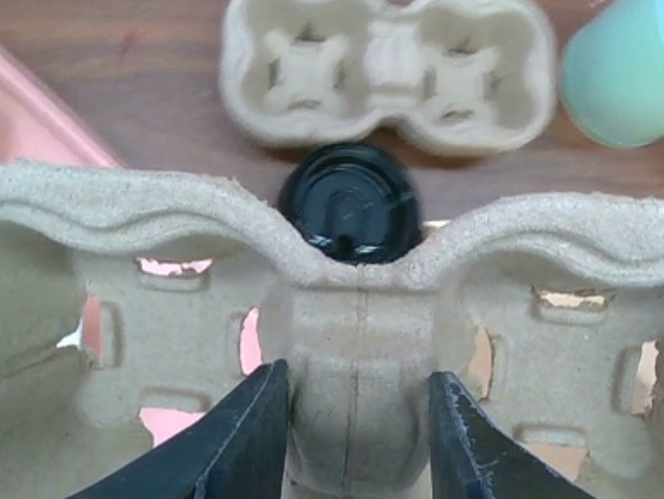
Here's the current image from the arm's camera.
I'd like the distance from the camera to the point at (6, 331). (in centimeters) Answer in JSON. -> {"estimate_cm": 16.8}
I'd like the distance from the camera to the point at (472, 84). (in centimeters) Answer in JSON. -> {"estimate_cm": 47.5}
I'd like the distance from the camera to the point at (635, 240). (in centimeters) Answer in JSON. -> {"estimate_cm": 12.7}
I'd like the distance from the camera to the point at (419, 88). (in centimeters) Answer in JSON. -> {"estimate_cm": 43.5}
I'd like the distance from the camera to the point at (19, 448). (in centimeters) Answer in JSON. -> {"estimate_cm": 17.4}
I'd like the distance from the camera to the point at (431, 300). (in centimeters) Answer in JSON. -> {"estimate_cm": 13.8}
